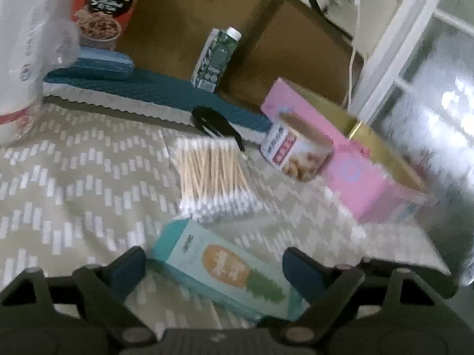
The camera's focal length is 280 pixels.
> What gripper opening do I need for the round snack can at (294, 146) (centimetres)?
7.8 cm
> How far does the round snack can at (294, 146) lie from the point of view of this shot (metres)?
0.313 m
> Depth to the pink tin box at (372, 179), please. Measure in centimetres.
29.6 cm
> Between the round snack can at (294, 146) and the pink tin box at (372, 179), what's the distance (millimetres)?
106 mm
